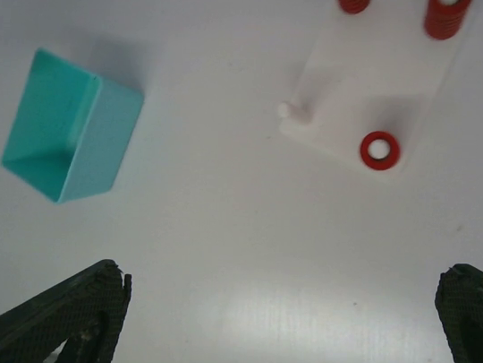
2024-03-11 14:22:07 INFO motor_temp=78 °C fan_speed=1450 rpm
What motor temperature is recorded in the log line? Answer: 78 °C
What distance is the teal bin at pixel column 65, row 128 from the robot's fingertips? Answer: About 0.444 m.
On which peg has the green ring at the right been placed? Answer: The ring at the right is red rather than green, and it is around a white peg.
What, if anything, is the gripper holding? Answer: Nothing
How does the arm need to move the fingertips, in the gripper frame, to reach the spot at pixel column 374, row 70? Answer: 0.089 m right, 0.004 m up, 0.255 m forward.
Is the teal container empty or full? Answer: Empty
